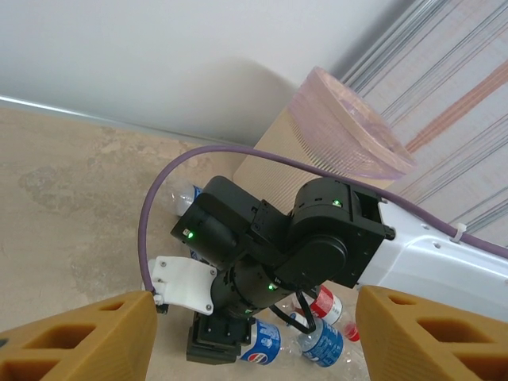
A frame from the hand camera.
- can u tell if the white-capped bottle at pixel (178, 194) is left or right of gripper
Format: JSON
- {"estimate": "left"}
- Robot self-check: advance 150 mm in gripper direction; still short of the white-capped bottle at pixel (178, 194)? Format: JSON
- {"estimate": true}
